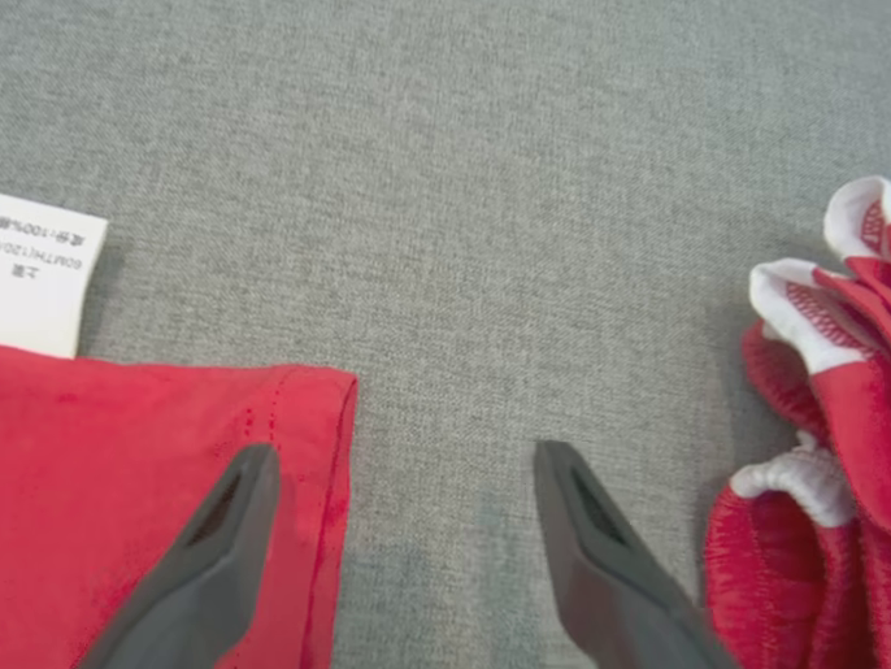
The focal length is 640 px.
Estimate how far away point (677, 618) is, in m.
0.07
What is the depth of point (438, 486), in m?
0.14
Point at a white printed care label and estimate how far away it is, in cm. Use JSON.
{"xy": [37, 243], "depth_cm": 13.2}
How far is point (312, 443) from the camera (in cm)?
13.0
